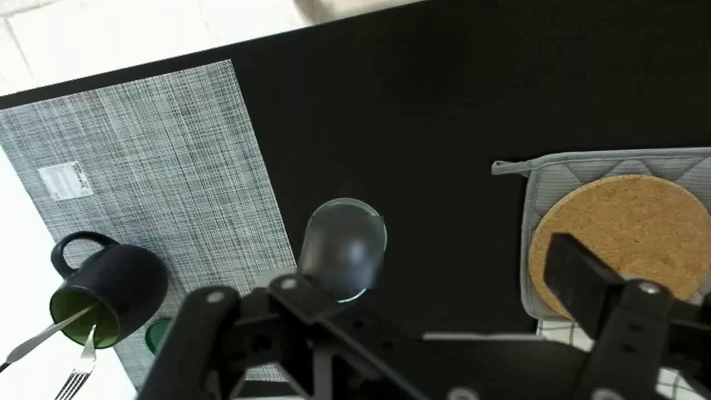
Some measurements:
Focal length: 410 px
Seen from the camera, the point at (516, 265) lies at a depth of 47.9 cm.
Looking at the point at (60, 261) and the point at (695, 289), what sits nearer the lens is the point at (695, 289).
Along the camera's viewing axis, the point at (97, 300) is 47.1 cm out.
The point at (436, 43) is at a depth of 39.5 cm.
